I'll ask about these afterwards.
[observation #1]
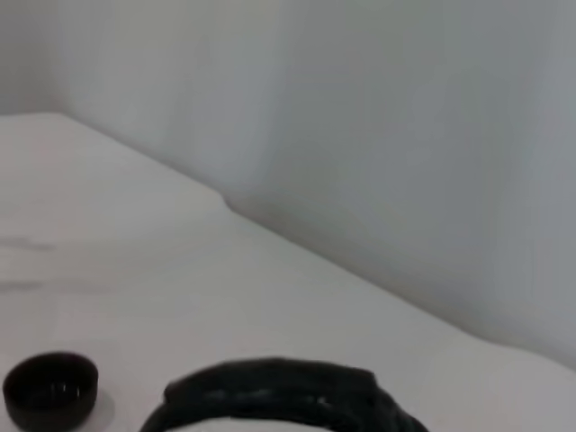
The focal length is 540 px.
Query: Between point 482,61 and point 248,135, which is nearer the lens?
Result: point 482,61
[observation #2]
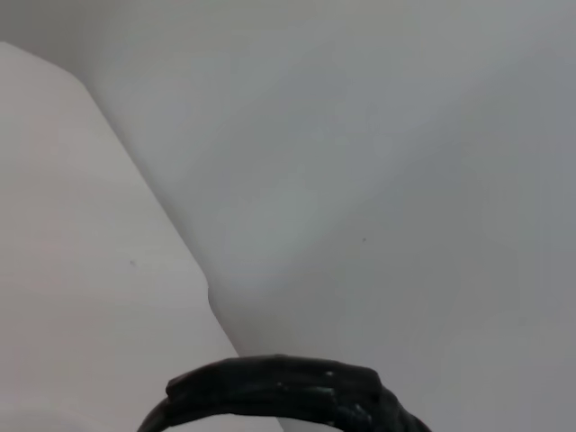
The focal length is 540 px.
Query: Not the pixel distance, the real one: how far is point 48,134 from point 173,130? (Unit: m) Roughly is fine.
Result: 0.15
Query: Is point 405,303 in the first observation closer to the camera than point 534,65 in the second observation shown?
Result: no
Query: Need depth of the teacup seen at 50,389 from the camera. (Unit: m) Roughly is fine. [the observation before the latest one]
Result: 0.34
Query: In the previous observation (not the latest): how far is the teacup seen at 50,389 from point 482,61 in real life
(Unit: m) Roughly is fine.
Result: 0.41
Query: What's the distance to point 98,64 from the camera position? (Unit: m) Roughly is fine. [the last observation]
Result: 0.82
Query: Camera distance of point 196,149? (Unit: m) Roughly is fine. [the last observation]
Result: 0.66
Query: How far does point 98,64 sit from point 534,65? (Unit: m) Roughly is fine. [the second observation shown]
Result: 0.62
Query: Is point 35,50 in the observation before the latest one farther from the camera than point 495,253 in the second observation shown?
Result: yes
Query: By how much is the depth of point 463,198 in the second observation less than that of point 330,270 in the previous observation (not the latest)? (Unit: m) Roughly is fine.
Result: 0.10
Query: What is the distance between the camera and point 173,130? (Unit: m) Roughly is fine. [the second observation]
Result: 0.69
